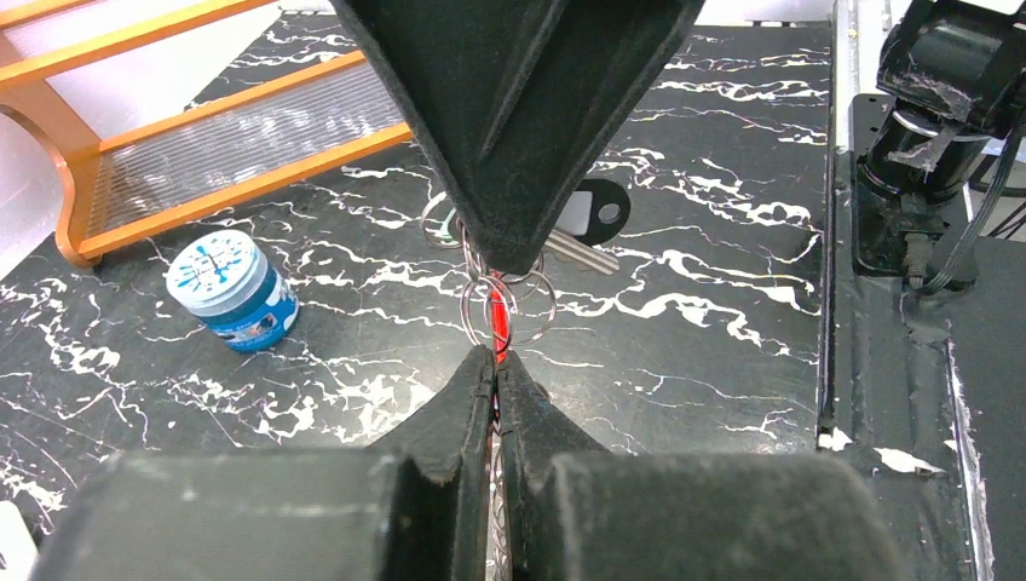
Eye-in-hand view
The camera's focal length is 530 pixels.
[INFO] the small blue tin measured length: 9 centimetres.
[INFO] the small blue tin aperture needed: 6 centimetres.
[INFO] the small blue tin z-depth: 35 centimetres.
